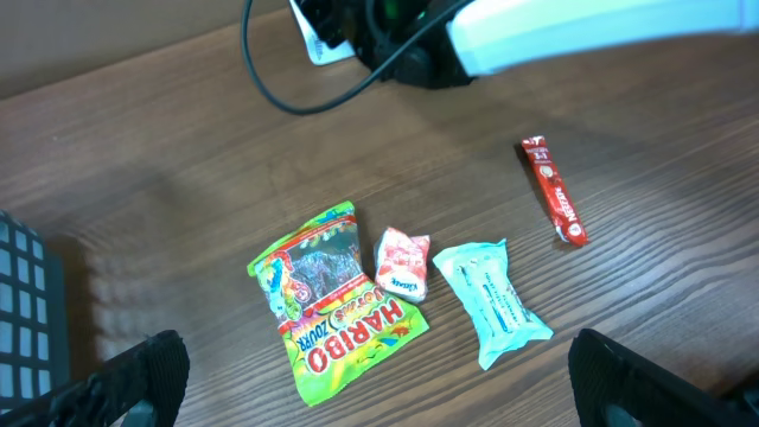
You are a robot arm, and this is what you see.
<question>Left of the end effector or right of it, where's the teal packet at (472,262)?</question>
<answer>right</answer>
<question>gripper pushed 60 cm where it points... still short of the teal packet? Reply YES or NO.</question>
<answer>NO</answer>
